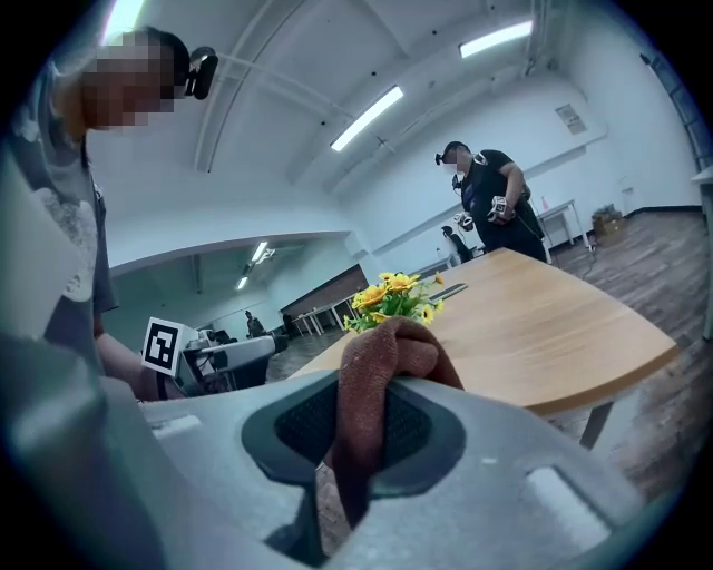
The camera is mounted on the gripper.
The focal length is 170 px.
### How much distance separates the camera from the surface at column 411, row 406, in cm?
8.8

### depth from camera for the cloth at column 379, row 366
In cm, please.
8.9

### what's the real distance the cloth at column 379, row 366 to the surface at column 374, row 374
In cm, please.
0.5

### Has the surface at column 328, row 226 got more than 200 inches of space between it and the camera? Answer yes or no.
no

